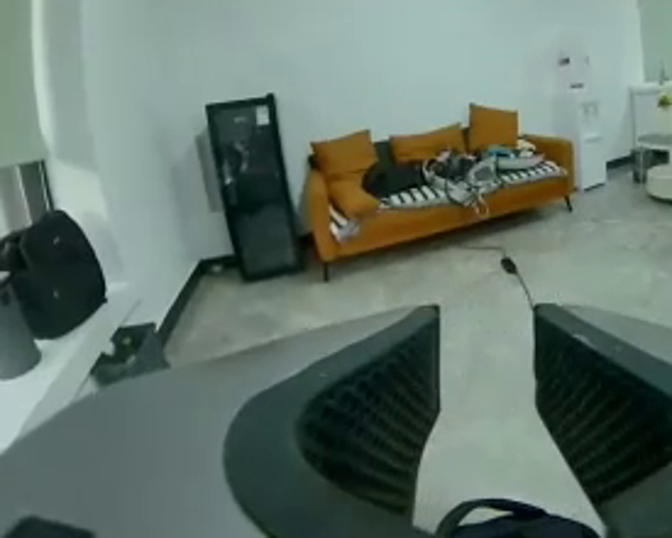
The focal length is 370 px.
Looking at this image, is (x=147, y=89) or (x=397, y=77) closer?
(x=147, y=89)

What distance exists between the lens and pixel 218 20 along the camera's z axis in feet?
8.013

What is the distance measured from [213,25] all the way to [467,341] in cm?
269.0

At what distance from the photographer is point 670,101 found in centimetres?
190.6

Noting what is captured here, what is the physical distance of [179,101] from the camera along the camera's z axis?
8.727 ft

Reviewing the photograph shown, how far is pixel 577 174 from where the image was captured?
2.788 metres

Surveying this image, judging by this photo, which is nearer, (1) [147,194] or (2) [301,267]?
(1) [147,194]

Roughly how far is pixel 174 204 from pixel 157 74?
0.903 metres

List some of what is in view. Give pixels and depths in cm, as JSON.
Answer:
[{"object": "orange sofa", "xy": [416, 226], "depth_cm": 234.7}]

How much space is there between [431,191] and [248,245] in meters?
1.288

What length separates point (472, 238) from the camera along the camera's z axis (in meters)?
2.589

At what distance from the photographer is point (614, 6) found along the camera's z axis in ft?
7.823

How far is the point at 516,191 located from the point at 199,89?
2448 mm

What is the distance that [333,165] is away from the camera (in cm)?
271.8

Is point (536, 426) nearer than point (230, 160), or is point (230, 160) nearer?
point (536, 426)

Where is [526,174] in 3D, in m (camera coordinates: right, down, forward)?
(1.314, -0.606, 2.310)

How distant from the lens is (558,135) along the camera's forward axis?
2896 millimetres

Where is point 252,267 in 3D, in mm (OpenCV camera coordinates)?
(-565, 3, 2752)
